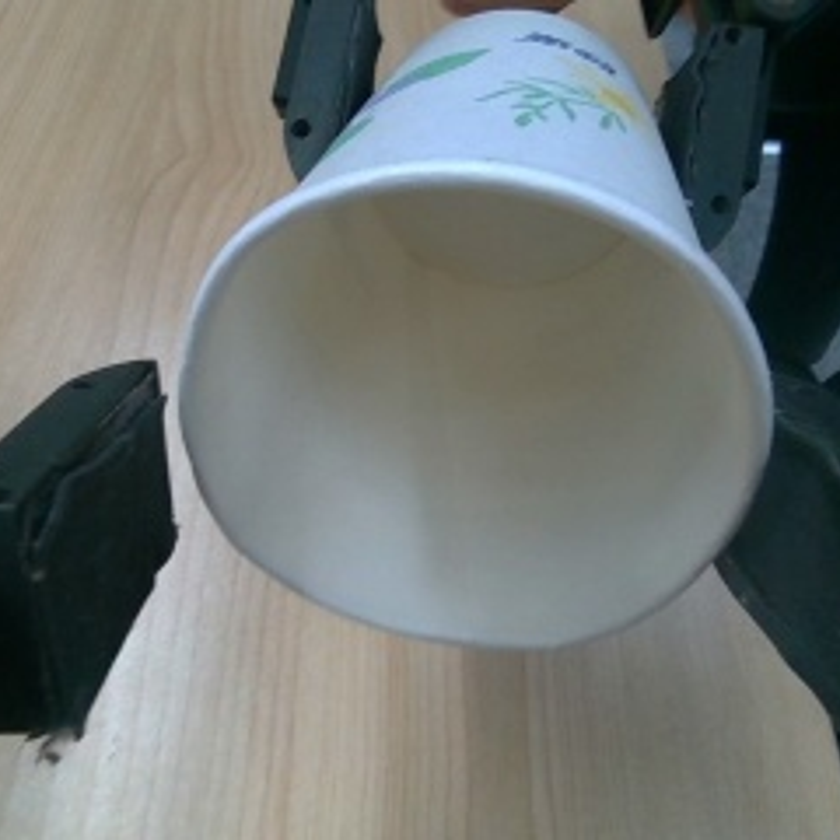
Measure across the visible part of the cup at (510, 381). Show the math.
True span ~ 6.1 cm
Edge pixels: (305, 183), (706, 570)
Apparent span = sqrt((706 - 305)**2 + (570 - 183)**2) = 557 px
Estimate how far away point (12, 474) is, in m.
0.074
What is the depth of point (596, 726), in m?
0.217
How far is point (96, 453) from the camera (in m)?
0.083
